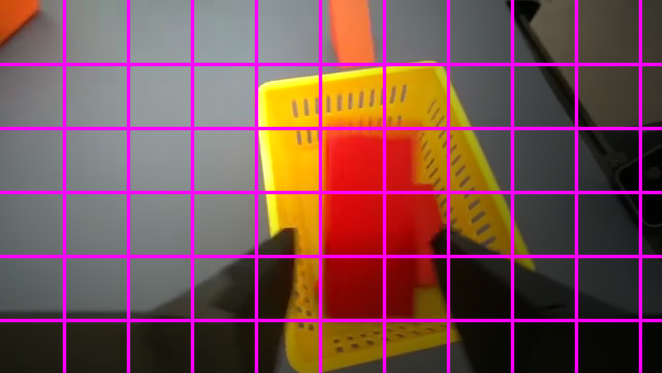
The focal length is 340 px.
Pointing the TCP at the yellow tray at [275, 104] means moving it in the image up.
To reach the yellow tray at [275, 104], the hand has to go left.
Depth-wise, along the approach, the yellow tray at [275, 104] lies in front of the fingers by 0.109 meters.
